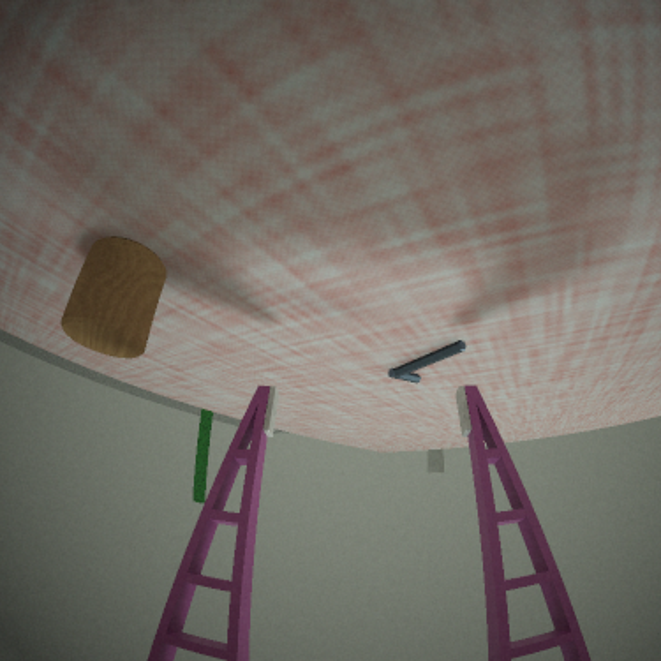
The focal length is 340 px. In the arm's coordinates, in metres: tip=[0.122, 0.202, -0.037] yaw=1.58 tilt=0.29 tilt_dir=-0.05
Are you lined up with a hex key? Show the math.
Hex key: pixel (425, 360)
Spot straight below the gripper: (368, 322)
Gap right in the image: about 0.030 m
Gap up in the image: about -0.035 m
Image right, in the arm's axes = (cos(yaw), sin(yaw)) = (cos(1.58), sin(1.58)) = (-0.009, 1.000)
Image up, in the arm's axes = (-sin(yaw), cos(yaw)) = (-1.000, -0.009)
Move = gap right * image right + gap up * image up = 0.030 * (-0.009, 1.000) + (-0.035) * (-1.000, -0.009) = (0.035, 0.030) m
Target = tip + move = (0.122, 0.202) + (0.035, 0.030) = (0.157, 0.232) m
Distance to move = sqrt(0.035^2 + 0.030^2) = 0.046 m
Lined up (within 0.02 m)? 0.046 >= 0.02, so no
